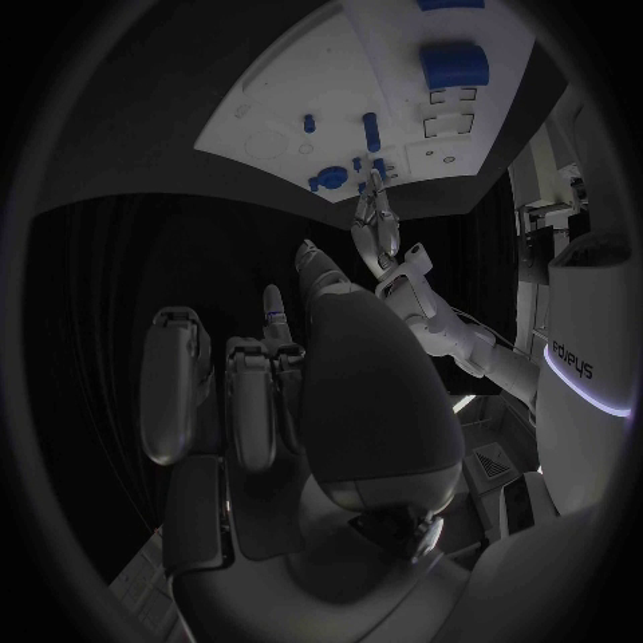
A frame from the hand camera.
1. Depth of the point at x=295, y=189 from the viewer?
37.8 centimetres
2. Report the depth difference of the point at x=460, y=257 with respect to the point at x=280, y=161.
77.5 centimetres
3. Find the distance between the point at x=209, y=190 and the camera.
29.0 centimetres
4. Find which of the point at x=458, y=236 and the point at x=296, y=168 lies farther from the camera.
the point at x=458, y=236
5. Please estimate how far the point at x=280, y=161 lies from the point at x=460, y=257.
135.3 centimetres
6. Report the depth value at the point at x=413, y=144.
21.3 centimetres
